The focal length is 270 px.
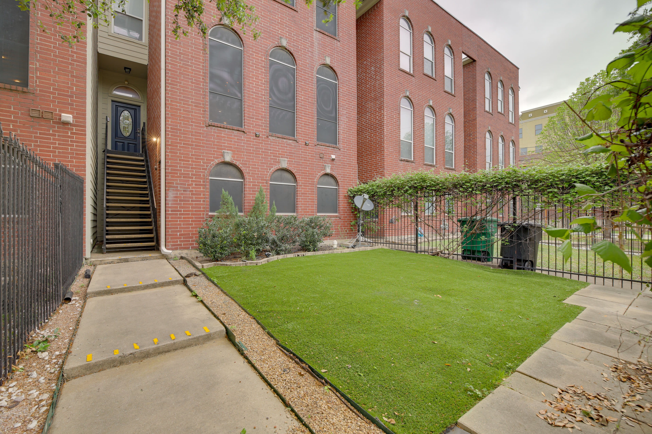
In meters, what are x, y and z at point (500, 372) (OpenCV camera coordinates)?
(1.45, 1.29, 2.25)

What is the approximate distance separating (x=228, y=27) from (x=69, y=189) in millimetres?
6507

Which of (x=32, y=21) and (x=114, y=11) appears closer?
(x=114, y=11)

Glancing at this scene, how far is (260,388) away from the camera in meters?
2.05

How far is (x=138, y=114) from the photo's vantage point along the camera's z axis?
11.3m

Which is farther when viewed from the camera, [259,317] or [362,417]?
[259,317]

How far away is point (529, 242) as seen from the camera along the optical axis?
617cm

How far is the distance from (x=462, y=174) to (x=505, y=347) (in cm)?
585

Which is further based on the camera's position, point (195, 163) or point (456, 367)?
point (195, 163)

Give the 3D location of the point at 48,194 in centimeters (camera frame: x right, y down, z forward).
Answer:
(-343, -28, 336)

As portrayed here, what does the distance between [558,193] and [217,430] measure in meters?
7.34

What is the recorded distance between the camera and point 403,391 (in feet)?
6.63

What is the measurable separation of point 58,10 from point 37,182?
538 cm

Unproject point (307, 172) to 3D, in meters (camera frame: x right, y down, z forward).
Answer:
(-0.67, -1.57, 9.65)

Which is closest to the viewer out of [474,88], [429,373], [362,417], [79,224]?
[362,417]

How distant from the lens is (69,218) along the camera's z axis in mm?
4367

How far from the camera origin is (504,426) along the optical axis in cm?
171

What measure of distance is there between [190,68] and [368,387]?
28.7 ft

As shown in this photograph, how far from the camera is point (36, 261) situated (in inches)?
113

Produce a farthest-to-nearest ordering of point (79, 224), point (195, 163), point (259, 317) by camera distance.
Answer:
point (195, 163) → point (79, 224) → point (259, 317)

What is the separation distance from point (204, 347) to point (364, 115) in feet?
38.9

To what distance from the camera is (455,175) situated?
7.73 m

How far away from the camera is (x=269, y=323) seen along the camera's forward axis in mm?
3160
